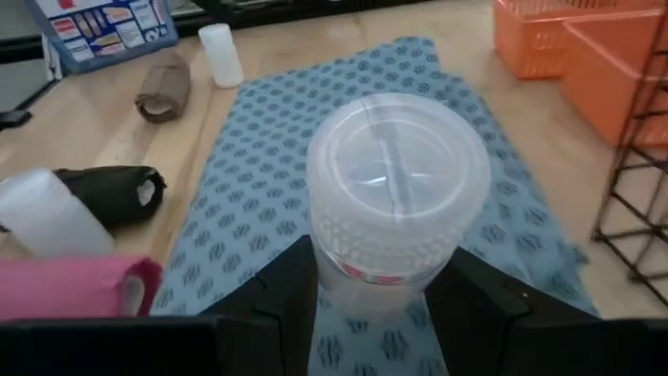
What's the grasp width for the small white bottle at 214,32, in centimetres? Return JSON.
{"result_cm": 3.0}
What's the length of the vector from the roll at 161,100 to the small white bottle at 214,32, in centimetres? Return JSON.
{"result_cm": 8.6}
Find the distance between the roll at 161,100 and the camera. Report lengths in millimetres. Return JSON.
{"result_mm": 309}
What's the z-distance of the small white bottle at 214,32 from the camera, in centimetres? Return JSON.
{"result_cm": 33.0}
